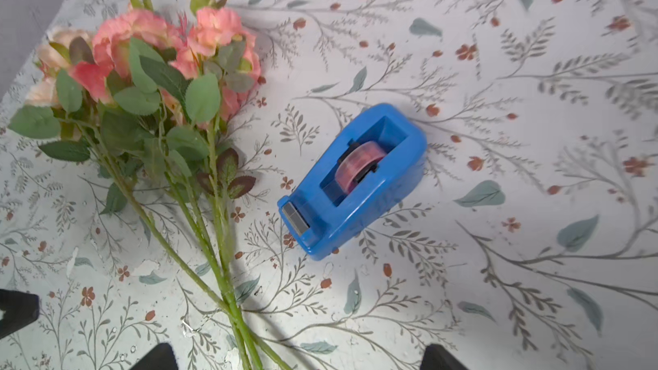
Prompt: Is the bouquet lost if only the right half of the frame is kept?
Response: Yes

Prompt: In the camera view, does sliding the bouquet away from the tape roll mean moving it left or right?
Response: Left

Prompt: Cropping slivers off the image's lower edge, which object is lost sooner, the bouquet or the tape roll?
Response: The tape roll

